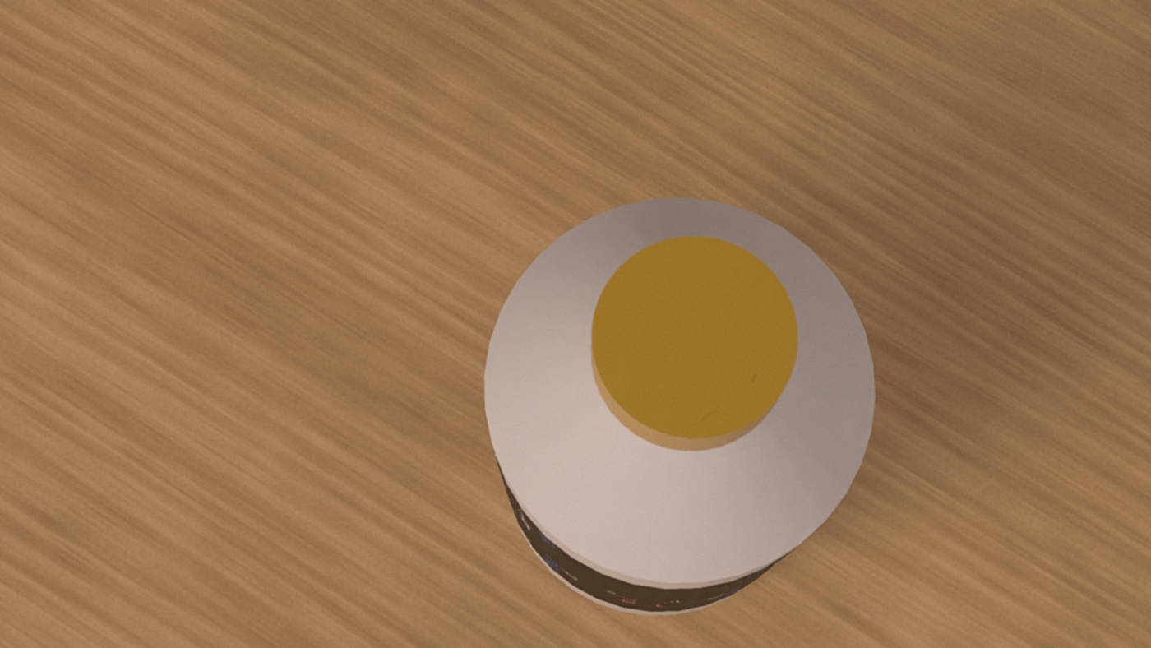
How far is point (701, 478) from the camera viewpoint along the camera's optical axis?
29.4 centimetres

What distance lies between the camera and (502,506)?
411 millimetres

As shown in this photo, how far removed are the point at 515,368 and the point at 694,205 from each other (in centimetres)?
4.2

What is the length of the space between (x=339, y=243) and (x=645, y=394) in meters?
0.16

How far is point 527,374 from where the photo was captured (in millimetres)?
308

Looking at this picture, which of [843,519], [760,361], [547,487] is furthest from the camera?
[843,519]

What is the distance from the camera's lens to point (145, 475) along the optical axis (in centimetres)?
41.2

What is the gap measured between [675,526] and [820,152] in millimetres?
149

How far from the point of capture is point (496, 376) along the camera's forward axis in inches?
12.42

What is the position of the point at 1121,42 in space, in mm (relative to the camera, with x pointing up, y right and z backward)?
(64, 124, -432)

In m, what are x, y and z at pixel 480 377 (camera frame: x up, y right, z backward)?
(-0.012, -0.021, -0.417)

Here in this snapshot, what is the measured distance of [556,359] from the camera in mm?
302

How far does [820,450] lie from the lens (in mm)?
305

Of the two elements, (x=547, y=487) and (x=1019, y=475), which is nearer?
(x=547, y=487)

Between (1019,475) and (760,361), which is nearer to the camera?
(760,361)

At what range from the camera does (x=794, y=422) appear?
0.977 ft

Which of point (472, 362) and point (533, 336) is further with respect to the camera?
point (472, 362)

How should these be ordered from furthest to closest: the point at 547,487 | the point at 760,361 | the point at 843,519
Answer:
the point at 843,519 → the point at 547,487 → the point at 760,361

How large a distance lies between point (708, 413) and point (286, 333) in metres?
0.17

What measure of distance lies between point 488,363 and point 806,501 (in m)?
0.06

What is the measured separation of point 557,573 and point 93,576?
101 mm

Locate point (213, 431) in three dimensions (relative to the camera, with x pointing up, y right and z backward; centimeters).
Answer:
(-2.3, -7.9, -41.4)

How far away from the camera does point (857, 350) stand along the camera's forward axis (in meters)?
0.32
